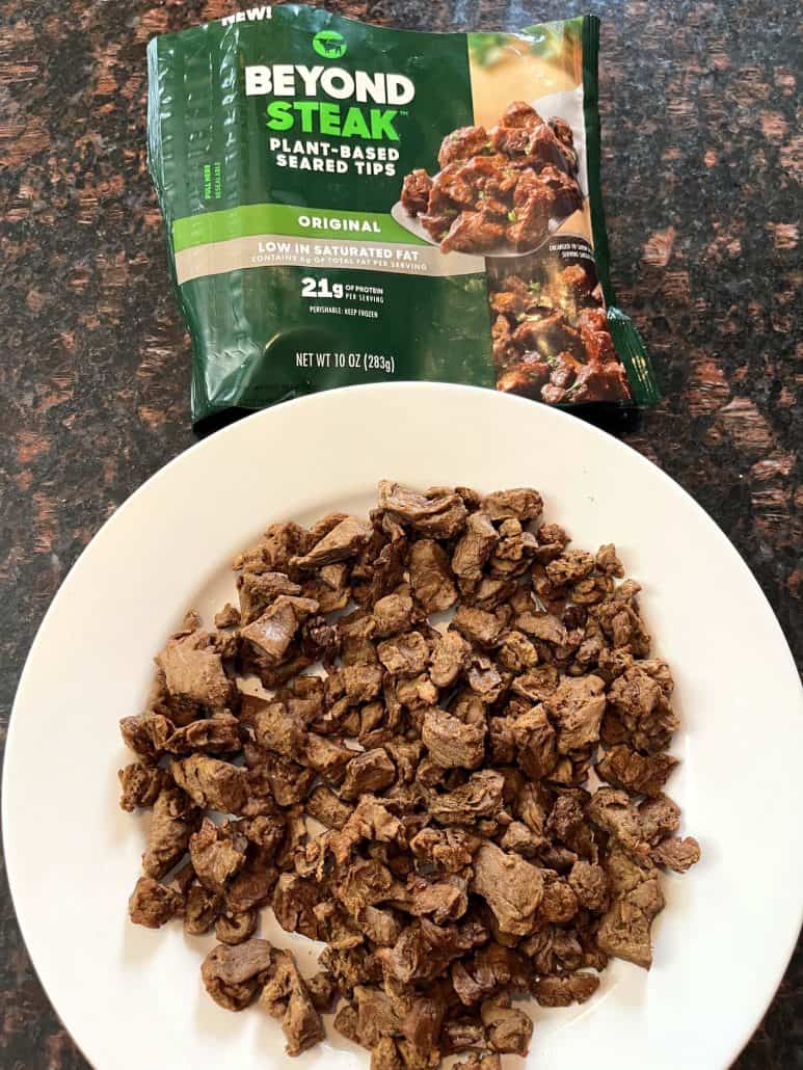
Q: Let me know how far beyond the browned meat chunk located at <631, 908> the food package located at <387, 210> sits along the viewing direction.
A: 6.8 cm
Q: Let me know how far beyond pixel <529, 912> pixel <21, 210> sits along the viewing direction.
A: 11.8 cm
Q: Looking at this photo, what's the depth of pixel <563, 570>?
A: 46.3 cm
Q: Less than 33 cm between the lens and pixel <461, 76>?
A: no
